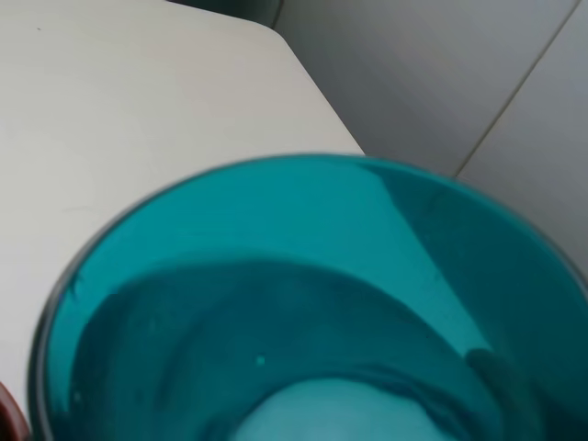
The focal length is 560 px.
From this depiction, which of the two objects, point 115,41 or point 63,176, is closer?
point 63,176

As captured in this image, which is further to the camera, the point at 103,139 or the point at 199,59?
the point at 199,59

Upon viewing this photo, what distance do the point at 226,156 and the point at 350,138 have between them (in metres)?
0.139

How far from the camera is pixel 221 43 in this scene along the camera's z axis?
1.739ft

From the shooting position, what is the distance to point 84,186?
1.039 ft

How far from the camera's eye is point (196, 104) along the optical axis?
42.8 cm

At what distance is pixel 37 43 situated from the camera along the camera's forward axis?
40.4 cm

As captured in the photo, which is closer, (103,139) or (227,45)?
(103,139)

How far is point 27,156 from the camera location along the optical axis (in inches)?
12.47

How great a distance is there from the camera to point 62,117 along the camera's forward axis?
35.4cm

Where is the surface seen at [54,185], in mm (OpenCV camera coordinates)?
(-132, -20, 309)

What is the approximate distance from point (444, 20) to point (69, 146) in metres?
0.334

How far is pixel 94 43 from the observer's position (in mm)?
435

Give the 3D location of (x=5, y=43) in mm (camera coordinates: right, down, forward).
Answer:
(-200, -123, 389)

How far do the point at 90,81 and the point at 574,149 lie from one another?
0.359 meters

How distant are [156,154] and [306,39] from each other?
1.089ft

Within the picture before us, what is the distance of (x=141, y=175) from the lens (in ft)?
1.123

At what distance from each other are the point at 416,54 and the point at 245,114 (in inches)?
7.22

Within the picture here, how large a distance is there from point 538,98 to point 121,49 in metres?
0.329

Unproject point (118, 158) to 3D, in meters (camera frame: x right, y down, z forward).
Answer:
(-0.109, -0.039, 0.345)

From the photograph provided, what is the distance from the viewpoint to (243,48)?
1.784ft
